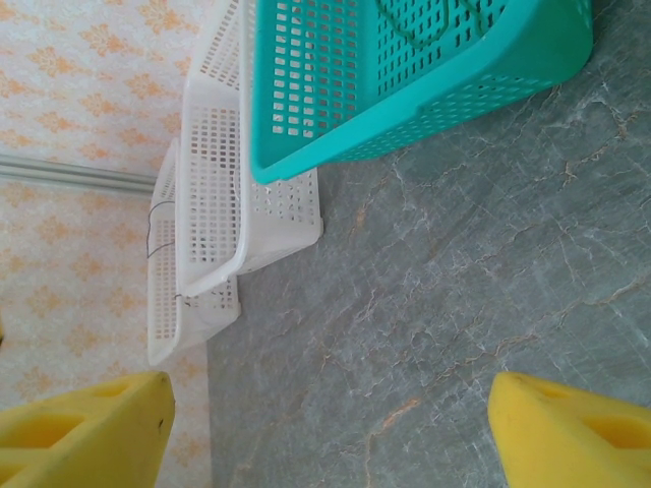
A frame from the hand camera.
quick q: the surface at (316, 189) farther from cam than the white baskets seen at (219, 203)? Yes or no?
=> No
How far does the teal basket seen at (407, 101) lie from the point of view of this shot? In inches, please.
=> About 6.9 inches.
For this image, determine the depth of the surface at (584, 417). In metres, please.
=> Roughly 0.070 metres from the viewpoint.
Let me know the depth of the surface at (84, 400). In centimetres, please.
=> About 7.5 centimetres.
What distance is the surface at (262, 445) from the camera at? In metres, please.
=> It's roughly 0.529 metres from the lens.
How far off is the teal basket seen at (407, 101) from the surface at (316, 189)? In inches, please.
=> approx 10.4 inches
